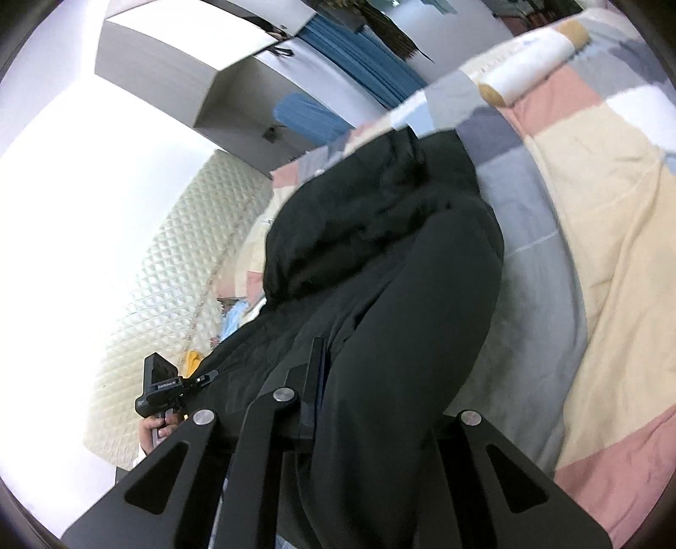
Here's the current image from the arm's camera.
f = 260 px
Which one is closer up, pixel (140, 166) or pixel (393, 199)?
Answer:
pixel (393, 199)
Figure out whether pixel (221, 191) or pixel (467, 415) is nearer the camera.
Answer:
pixel (467, 415)
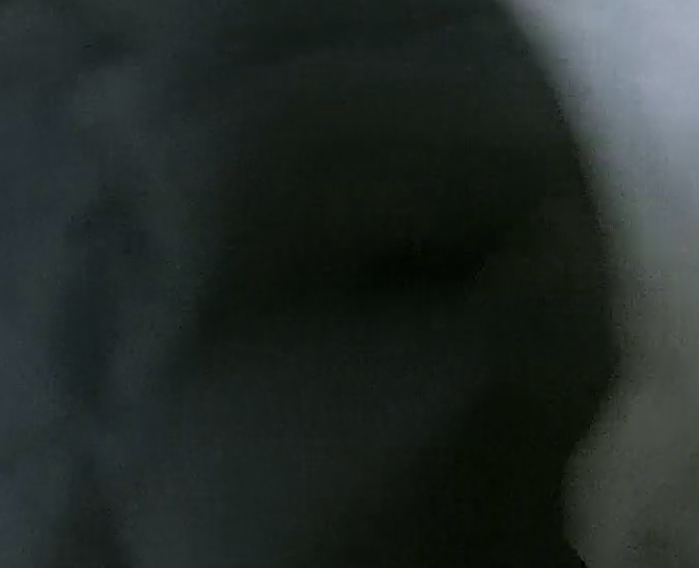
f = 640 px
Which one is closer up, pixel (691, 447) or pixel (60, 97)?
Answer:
pixel (691, 447)
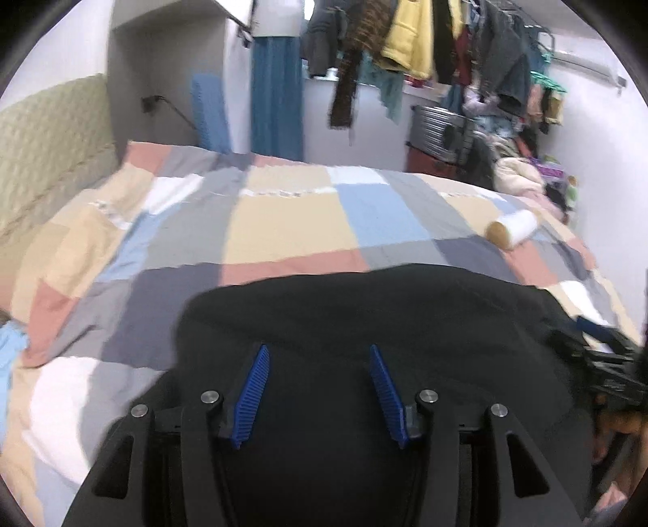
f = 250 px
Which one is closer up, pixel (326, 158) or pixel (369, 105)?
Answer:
pixel (369, 105)
